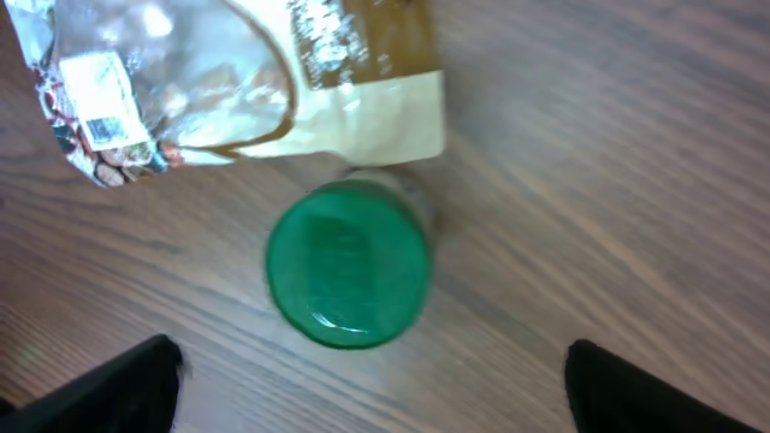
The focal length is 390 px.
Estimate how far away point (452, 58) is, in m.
0.21
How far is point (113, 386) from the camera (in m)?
0.07
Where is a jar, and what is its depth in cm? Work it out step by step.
Location: (349, 279)
Edge pixels: (306, 196), (397, 336)
Size in the image = √((397 - 306)² + (336 - 196)²) = 167 px
Real size ≈ 6.4 cm
Distance = focal length × real size / size in the image = 390 × 6.4 / 167 = 14.9 cm
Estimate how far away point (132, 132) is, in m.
0.22
